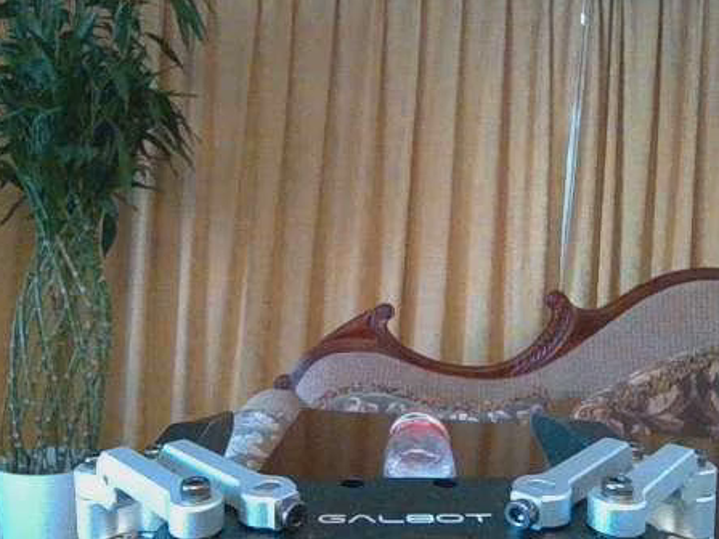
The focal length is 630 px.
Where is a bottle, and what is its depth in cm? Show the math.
Pixel: (419, 453)
Opposite edges: (387, 445), (450, 445)
Apparent span = 450 - 387 = 63 px
True span ≈ 5.9 cm
Distance = focal length · true span / apparent span = 630 · 5.9 / 63 = 59.0 cm
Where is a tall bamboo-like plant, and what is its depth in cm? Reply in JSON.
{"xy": [69, 108], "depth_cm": 187.1}
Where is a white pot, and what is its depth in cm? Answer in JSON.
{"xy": [34, 506], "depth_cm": 187.8}
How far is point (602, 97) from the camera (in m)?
2.54
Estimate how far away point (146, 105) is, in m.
1.98
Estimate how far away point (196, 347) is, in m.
2.63
